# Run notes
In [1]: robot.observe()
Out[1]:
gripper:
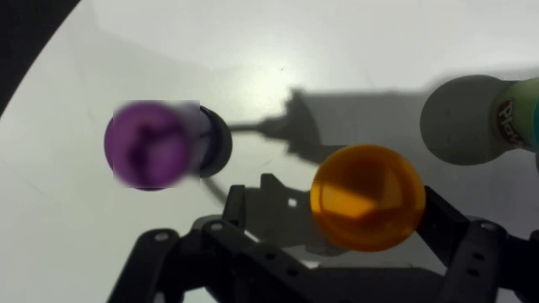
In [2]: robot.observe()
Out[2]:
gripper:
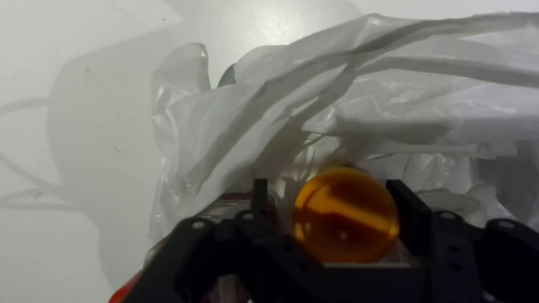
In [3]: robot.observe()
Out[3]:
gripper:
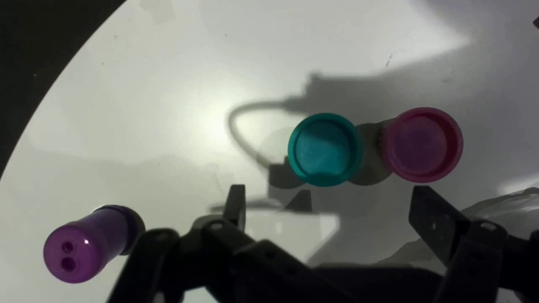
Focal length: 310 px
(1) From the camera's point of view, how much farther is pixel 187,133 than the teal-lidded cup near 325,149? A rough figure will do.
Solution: Roughly 6 cm.
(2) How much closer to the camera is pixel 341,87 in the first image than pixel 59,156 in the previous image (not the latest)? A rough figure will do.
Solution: 6 cm.
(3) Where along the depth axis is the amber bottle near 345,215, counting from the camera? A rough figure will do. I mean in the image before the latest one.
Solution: Roughly 15 cm.
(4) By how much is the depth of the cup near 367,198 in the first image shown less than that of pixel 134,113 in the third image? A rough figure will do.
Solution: 13 cm.
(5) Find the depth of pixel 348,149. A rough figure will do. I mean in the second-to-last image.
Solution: Roughly 19 cm.
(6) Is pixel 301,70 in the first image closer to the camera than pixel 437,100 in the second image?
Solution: No.
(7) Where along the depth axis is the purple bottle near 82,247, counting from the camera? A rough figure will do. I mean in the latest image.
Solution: Roughly 23 cm.
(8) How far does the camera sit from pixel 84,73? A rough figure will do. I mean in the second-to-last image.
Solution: Roughly 23 cm.
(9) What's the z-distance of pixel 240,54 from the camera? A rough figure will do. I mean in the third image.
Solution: Roughly 26 cm.
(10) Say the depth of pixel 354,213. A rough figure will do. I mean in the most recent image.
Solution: Roughly 27 cm.
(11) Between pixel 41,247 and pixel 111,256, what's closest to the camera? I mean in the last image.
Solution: Pixel 111,256.
